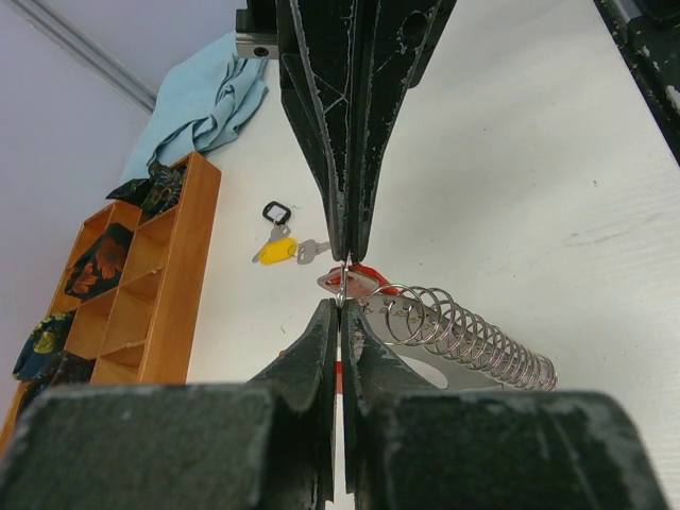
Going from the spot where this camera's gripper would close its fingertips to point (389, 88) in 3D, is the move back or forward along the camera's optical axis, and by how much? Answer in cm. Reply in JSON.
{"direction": "back", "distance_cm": 2.4}

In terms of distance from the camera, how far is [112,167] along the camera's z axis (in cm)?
72.6

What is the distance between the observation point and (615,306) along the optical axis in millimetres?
233

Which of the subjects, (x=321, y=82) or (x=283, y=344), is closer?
(x=321, y=82)

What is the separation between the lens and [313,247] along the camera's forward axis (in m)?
0.393

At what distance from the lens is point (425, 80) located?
417 millimetres

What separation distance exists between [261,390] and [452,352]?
0.158m

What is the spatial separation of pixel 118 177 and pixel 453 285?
2.189ft

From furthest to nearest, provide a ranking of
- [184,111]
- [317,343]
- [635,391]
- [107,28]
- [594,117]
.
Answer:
[107,28] → [184,111] → [594,117] → [635,391] → [317,343]

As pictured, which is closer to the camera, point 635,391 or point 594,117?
point 635,391

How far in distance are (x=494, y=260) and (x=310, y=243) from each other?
0.580 feet

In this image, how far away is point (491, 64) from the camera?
37.7cm

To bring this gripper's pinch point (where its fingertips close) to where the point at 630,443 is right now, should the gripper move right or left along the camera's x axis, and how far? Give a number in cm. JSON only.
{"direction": "right", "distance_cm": 2.4}

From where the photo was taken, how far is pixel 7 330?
0.532 metres

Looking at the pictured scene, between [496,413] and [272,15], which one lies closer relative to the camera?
[496,413]

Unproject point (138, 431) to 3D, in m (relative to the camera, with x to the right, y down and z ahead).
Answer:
(-0.016, 0.014, 0.031)

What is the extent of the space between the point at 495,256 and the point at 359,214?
175 millimetres

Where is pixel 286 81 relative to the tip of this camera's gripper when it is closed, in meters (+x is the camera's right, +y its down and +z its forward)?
(-0.022, -0.089, 0.018)

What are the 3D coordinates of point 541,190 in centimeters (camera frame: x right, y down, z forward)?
(13.8, -4.5, 29.2)

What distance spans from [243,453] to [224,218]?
1.642ft

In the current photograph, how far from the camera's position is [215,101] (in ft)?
1.925

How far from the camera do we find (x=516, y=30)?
37.9 cm

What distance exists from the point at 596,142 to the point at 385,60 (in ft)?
0.763

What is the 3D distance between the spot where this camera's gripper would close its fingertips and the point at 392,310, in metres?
0.020

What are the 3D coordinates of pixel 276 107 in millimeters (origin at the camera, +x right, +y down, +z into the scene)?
(-95, -199, 564)

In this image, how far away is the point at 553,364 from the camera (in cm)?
23.5

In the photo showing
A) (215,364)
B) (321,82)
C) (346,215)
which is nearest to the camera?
(321,82)
